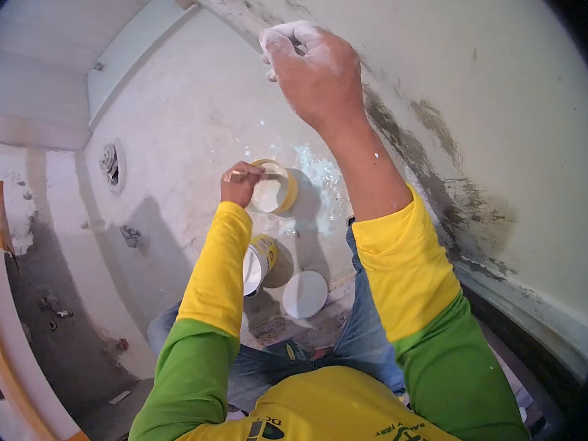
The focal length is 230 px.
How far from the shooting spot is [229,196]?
426mm

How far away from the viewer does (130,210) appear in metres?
0.974

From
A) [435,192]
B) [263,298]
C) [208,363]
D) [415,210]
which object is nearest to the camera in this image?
[415,210]

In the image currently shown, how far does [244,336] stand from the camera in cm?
76.2

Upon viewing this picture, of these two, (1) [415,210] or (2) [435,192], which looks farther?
(2) [435,192]

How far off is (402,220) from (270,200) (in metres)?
0.551

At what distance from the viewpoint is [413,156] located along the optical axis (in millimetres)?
312

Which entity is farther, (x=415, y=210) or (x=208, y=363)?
(x=208, y=363)

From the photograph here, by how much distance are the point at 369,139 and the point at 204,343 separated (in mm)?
321

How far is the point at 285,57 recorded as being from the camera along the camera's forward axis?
14.6 centimetres

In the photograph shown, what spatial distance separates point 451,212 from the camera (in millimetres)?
291

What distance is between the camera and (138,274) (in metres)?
0.978

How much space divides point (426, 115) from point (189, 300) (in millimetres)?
418

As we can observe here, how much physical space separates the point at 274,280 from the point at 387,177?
0.739 m

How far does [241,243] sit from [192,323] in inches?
7.13

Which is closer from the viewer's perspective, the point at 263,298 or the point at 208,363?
the point at 208,363

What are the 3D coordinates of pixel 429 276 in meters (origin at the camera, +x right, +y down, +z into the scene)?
(0.131, 0.053, 0.187)

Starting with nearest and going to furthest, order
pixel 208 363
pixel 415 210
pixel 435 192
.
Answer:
pixel 415 210
pixel 208 363
pixel 435 192

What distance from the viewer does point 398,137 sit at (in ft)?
1.058

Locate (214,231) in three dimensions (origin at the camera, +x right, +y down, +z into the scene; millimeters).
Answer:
(-145, 20, 400)

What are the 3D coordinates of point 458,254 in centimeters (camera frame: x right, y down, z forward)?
(29.4, 6.0, 32.5)

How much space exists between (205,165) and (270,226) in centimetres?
37.2

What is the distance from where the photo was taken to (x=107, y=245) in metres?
0.985
